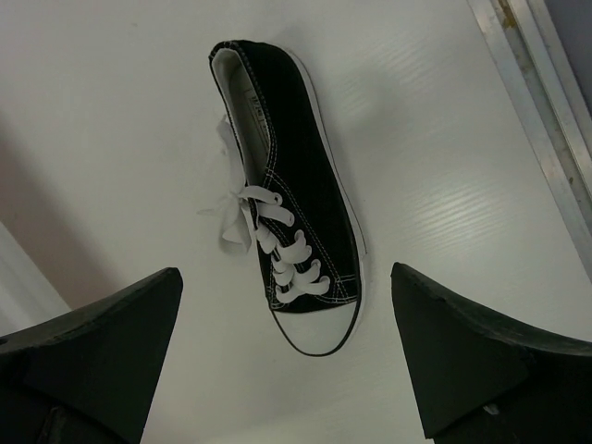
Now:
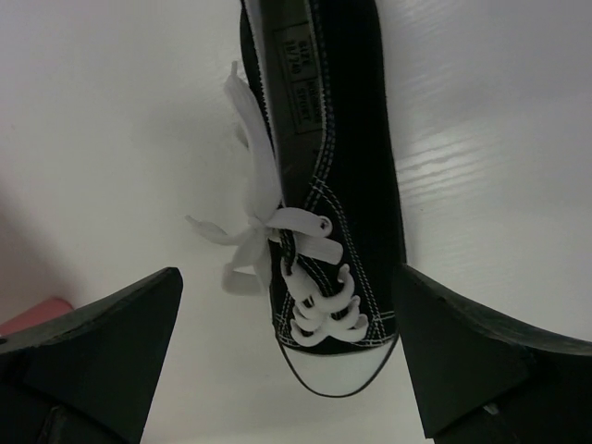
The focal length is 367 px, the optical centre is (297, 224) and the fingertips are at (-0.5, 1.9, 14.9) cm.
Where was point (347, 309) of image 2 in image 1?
[307, 265]
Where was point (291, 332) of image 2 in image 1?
[276, 295]
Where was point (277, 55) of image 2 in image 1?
[247, 104]
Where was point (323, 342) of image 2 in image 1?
[298, 298]
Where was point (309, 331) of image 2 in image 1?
[284, 286]
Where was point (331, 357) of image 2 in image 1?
[309, 314]
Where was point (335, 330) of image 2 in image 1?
[303, 284]
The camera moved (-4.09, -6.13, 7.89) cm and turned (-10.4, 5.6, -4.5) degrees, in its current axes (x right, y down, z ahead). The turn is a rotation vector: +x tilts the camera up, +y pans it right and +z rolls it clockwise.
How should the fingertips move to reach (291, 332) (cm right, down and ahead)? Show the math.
Same point in image 1: (276, 295)
Lens distortion: small
Without the rotation = (276, 295) rotated by (10.4, -5.6, 4.5) degrees = (237, 225)
Shift in y = 225 - 332 = -107 px
Pixels from centre = 225 - 224 = 1 px
Depth = (focal length · move down - pixels from centre · move ahead) / shift = (367 · (-6.13) - 1 · 7.89) / (-107) = (-2249.71 - 7.89) / (-107) = -2257.6 / (-107) = 21.1 cm
Right of the camera = (x - centre x) · depth / focal length = (291 - 297) · 21.1 / 367 = -0.3 cm
Down from the camera = (y - centre y) · depth / focal length = (332 - 224) · 21.1 / 367 = 6.2 cm
From the fingertips = (right, down, depth) - fingertips = (-0.3, 6.2, 21.1) - (-0.5, 1.9, 14.9) = (0.2, 4.3, 6.2) cm
If I closed now, would that point be between the fingertips? no
